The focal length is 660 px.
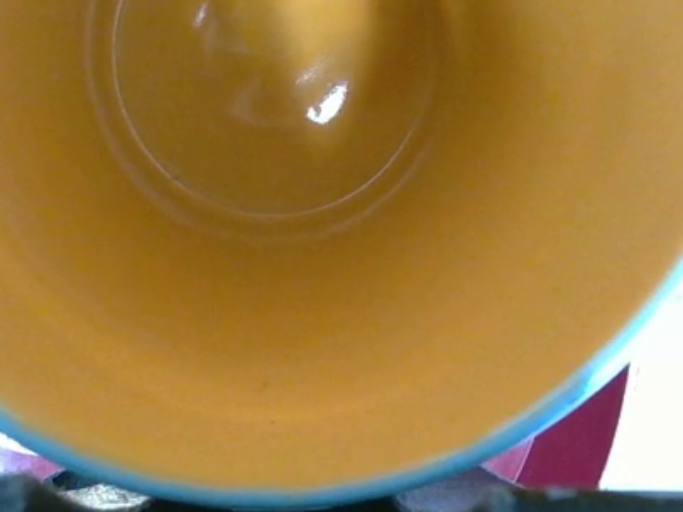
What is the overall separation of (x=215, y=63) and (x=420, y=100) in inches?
1.77

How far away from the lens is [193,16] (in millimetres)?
140

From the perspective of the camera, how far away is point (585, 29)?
0.292ft

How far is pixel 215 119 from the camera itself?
0.477 ft

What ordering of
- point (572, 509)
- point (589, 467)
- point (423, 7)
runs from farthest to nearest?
point (589, 467) → point (423, 7) → point (572, 509)

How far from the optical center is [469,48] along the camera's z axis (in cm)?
12.5

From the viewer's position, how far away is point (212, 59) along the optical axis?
143 millimetres

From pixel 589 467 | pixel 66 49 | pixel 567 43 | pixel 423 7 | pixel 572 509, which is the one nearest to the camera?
pixel 572 509

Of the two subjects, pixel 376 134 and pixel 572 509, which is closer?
pixel 572 509

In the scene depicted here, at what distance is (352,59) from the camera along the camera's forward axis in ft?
0.47

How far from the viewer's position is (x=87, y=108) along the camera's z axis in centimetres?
12.3

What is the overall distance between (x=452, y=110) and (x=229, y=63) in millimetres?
50

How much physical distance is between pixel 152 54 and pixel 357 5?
0.04 meters

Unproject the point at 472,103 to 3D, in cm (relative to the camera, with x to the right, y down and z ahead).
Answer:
(2.3, -2.7, 12.0)

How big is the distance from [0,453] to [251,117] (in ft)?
0.40

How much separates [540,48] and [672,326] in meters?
0.13

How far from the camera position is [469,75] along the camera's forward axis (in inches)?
4.90

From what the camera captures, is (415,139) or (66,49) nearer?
(66,49)

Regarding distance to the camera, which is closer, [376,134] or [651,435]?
[376,134]

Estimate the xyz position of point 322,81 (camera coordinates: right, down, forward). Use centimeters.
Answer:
(-0.4, -3.8, 14.6)

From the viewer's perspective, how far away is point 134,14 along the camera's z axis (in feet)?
0.45

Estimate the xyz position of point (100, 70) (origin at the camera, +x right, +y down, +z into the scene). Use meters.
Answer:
(-0.049, -0.038, 0.132)
